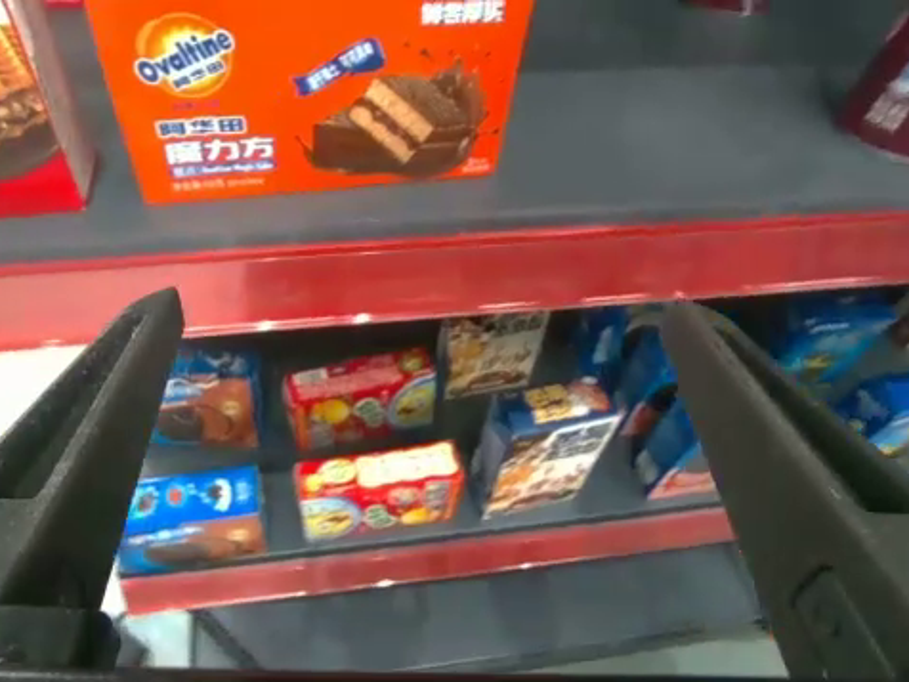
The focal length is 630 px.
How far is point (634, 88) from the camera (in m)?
0.384
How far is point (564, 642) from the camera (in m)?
1.013
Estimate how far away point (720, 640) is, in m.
1.066
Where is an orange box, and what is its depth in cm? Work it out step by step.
Position in the image: (285, 96)
Opposite edges: (113, 101), (508, 101)
Apparent span = 508 - 113 = 395 px
Real span ~ 17.2 cm
Distance from the camera = focal length * real span / apparent span = 630 * 17.2 / 395 = 27.4 cm
